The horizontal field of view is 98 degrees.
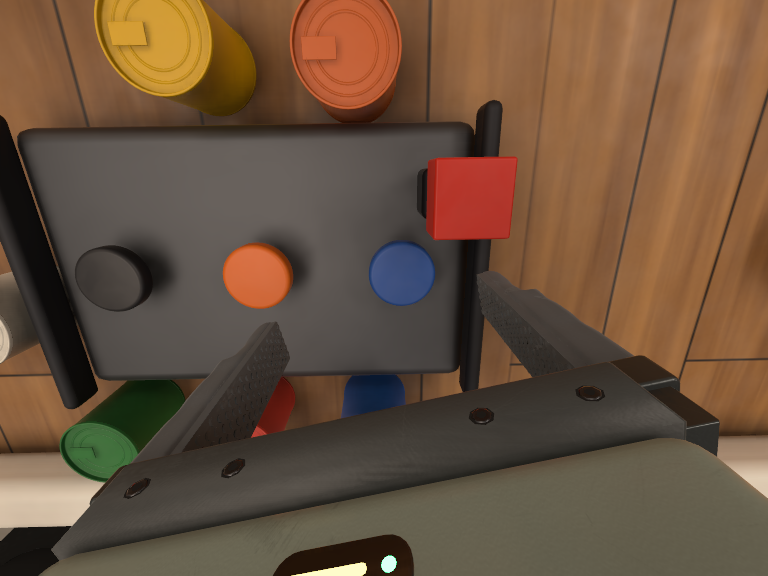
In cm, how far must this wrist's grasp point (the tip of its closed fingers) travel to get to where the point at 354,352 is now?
18.6

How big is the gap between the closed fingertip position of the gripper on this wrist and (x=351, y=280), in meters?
0.154

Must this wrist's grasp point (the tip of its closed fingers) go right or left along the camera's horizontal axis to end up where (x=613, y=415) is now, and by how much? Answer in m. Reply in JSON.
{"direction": "right", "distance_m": 0.041}

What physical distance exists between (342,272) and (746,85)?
429mm

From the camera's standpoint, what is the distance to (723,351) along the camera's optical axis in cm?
41.8

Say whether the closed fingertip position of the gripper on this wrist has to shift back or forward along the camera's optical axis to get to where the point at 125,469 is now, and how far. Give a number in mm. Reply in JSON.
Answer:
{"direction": "back", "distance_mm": 110}

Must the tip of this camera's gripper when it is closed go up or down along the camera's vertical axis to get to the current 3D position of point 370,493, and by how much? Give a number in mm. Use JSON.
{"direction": "down", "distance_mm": 18}

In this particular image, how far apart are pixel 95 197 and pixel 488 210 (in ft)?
1.124

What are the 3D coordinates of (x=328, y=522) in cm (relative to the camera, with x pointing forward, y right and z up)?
(5.1, -0.8, -3.5)

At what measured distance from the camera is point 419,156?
29.8 centimetres

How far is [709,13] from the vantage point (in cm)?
30.5

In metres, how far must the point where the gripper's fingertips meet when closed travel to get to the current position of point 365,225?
0.153

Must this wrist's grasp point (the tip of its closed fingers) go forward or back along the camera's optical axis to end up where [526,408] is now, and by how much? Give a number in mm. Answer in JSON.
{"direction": "back", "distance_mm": 121}

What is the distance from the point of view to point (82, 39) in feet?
0.998

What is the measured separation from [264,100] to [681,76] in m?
0.399

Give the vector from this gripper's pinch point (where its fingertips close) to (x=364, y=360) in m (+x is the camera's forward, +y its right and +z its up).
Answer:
(0.179, -0.019, -0.062)

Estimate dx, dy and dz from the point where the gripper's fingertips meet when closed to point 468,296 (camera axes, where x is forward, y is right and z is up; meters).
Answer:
(0.139, 0.084, 0.008)

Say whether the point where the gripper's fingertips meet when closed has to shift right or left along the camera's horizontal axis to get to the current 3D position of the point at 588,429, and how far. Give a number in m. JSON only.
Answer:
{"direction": "right", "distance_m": 0.036}

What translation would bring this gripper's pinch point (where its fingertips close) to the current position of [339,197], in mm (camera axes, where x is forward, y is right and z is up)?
(123, -39, 99)

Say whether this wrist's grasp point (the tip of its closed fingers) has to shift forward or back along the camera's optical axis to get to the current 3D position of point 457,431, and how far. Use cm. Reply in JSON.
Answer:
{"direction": "back", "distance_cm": 12.3}
